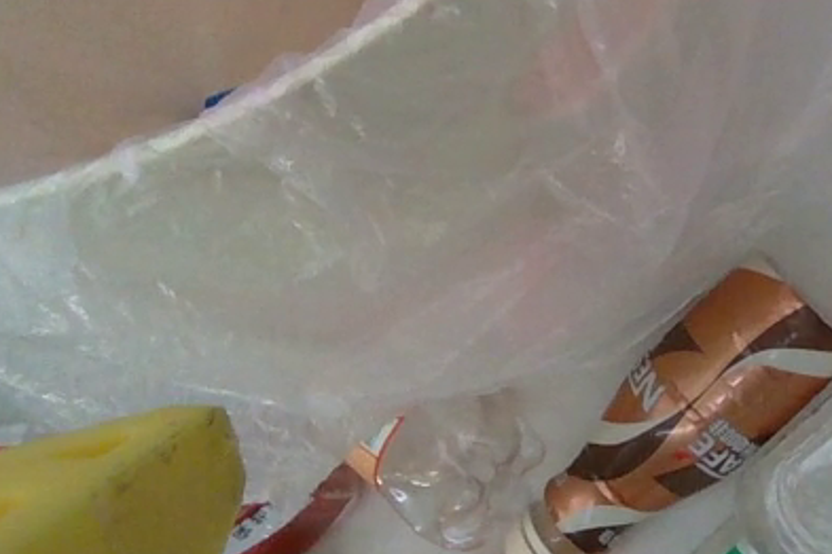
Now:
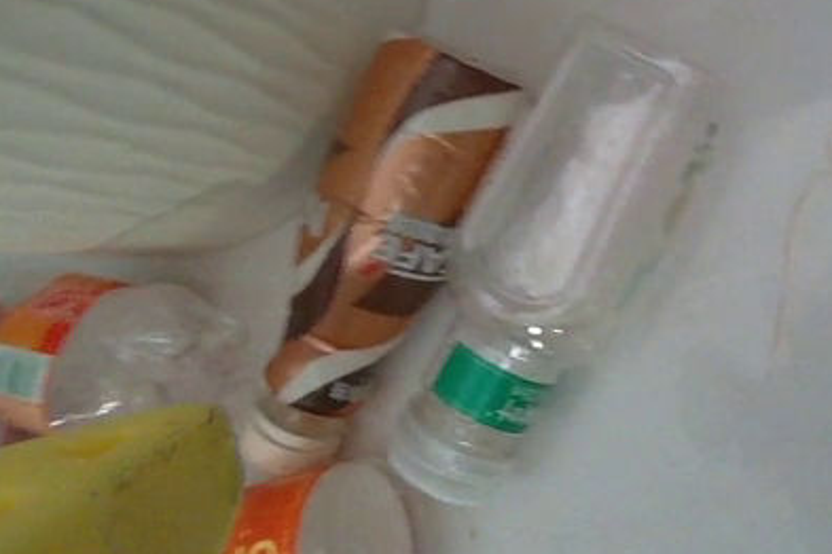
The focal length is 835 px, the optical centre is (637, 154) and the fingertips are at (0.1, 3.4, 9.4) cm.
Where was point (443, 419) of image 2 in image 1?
out of view
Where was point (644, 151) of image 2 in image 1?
out of view
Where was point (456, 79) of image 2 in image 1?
[809, 331]
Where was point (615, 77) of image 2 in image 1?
out of view
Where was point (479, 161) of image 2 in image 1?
[799, 399]
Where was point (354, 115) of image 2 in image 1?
[705, 317]
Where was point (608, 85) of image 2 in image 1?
out of view
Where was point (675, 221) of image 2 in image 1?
out of view
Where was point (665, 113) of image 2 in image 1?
out of view
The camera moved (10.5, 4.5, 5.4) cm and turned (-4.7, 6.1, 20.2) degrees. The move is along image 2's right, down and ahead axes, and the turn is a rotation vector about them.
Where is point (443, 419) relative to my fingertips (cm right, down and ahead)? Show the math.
In image 1: out of view, so can't triangulate
Depth ≈ 26.3 cm
Right of the camera = (x − centre x) × depth ÷ focal length = (443 − 637) × 26.3 ÷ 835 = -6.1 cm
Down from the camera = (y − centre y) × depth ÷ focal length = (419 − 154) × 26.3 ÷ 835 = 8.3 cm
From the fingertips = (right, down, depth) − fingertips = (-6.1, 8.3, 26.3) − (0.1, 3.4, 9.4) = (-6.2, 4.9, 16.9) cm
Between the fingers? no
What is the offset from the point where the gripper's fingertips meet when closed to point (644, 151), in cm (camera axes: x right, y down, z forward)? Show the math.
In image 1: out of view, so can't triangulate
Depth ≈ 25.6 cm
Right of the camera = (x − centre x) × depth ÷ focal length = (644 − 637) × 25.6 ÷ 835 = 0.2 cm
Down from the camera = (y − centre y) × depth ÷ focal length = (151 − 154) × 25.6 ÷ 835 = -0.1 cm
From the fingertips = (right, down, depth) − fingertips = (0.2, -0.1, 25.6) − (0.1, 3.4, 9.4) = (0.1, -3.5, 16.2) cm
Between the fingers? no
